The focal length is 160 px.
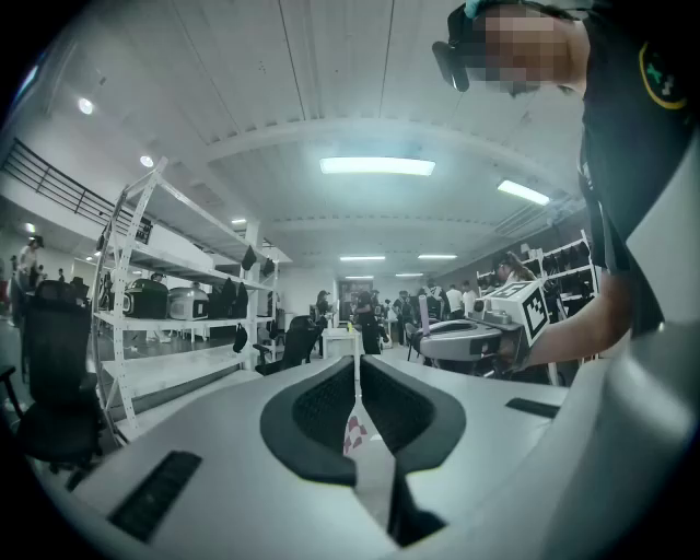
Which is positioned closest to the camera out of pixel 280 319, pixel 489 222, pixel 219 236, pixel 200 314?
pixel 200 314

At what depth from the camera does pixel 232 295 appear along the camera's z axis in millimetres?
1305

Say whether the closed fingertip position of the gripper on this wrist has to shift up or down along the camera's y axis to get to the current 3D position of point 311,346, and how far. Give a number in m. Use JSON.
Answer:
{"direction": "down", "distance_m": 0.709}

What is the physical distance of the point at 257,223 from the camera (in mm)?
2518

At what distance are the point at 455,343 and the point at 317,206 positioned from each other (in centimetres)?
295.2

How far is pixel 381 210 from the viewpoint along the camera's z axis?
2.887m

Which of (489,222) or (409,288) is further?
(409,288)

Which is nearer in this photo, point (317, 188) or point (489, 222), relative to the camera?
point (317, 188)

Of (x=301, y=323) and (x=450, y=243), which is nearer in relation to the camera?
(x=301, y=323)

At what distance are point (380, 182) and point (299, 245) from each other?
9.078 ft

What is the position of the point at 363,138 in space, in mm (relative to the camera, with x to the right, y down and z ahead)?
(114, -1487, 1448)

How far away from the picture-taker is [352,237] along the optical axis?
3.898 m

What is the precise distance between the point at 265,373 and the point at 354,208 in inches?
109.09

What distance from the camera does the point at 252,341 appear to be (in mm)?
2239

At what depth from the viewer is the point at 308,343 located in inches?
67.21

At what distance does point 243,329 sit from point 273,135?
6.240ft

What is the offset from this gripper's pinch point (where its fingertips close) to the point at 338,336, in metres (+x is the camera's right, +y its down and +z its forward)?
(-0.226, 0.827, 2.314)

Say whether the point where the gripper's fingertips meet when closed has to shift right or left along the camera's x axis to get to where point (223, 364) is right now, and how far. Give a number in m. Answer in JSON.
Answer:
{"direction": "left", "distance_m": 1.170}

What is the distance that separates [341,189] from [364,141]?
0.885 m

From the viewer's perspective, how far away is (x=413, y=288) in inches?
204.35

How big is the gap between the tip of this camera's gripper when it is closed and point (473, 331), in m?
0.146

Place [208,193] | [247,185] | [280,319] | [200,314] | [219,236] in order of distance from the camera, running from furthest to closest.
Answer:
[280,319] > [208,193] > [247,185] > [219,236] > [200,314]

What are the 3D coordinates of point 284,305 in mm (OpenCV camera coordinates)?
(-2295, 926, 5323)

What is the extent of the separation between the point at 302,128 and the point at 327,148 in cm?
45.1

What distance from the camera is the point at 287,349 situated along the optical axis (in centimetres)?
149.7

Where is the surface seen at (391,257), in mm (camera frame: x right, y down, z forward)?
(1180, -646, 5033)

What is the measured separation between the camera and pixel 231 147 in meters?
1.199
